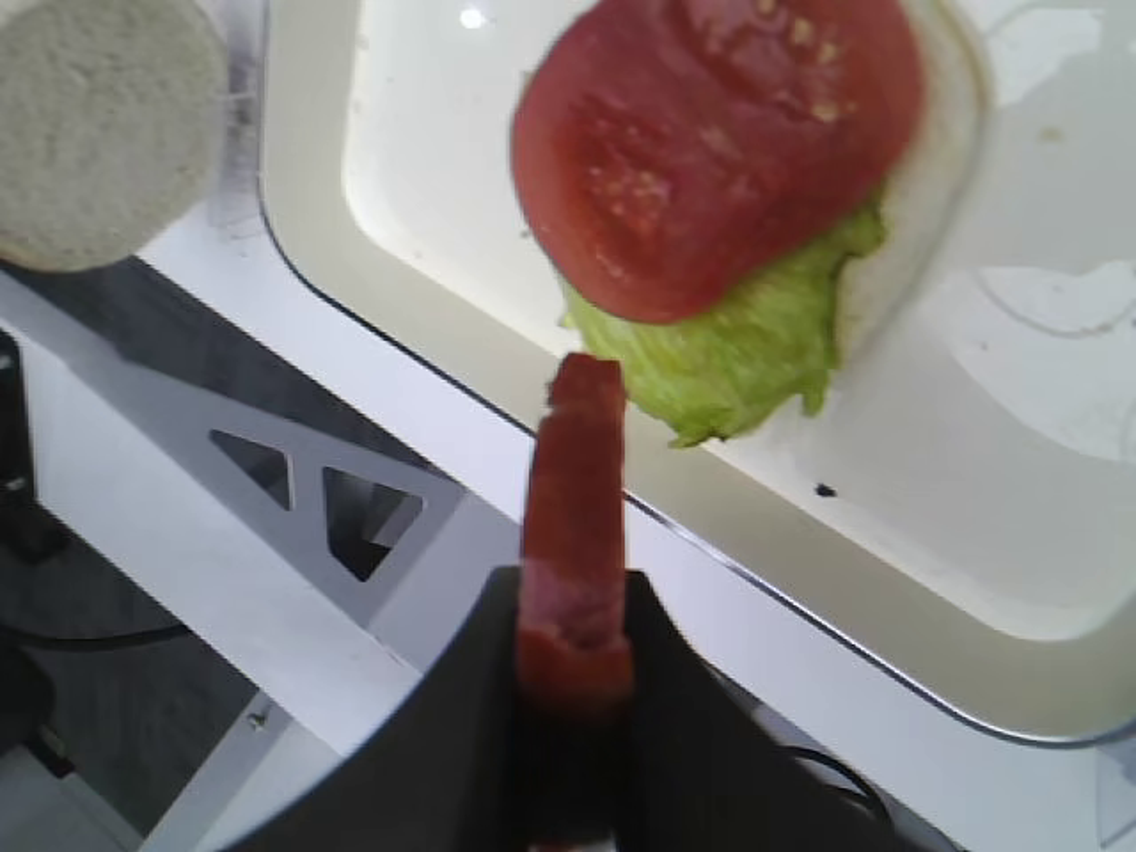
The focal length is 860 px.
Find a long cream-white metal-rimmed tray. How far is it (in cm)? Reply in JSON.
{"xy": [968, 554], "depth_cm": 21.1}
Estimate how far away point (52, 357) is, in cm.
35.4
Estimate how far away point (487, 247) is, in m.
0.249
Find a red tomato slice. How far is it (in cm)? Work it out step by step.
Pixel: (696, 137)
Edge pixels: (512, 161), (895, 161)
Size in pixels = 895 - 512 = 383 px
Real size: about 7.6 cm
Distance = focal length * real size / size in pixels = 860 * 7.6 / 383 = 17.1 cm
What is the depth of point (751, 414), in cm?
19.7
